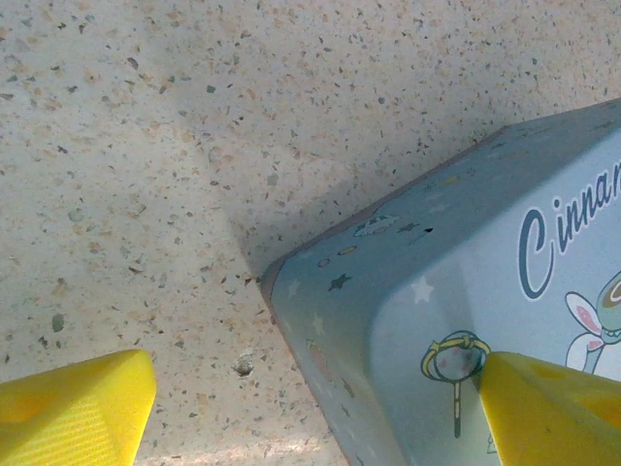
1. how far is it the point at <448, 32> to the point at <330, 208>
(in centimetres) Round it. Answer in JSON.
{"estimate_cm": 11}
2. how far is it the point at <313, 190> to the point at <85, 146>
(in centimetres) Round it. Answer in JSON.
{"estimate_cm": 8}
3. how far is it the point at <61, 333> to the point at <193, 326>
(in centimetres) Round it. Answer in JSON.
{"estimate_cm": 4}
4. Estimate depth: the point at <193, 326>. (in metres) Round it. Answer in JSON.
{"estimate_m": 0.13}
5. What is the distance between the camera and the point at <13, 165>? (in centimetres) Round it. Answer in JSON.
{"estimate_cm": 11}
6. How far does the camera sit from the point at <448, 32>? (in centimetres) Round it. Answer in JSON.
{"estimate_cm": 18}
